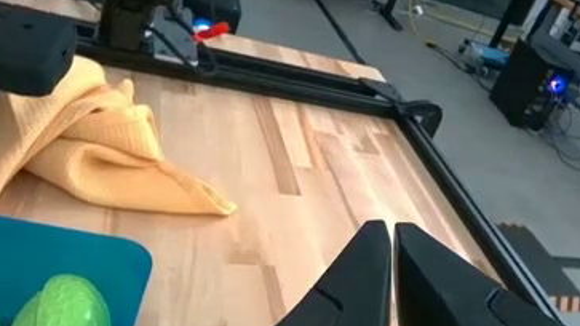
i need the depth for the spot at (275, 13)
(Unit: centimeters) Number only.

356.2

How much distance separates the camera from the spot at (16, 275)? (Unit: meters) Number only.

0.307

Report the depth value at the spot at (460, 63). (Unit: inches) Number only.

158.5

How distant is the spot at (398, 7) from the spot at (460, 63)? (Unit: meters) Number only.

1.054

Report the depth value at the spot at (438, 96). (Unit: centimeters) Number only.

337.0

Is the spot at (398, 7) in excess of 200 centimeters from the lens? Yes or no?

Yes.

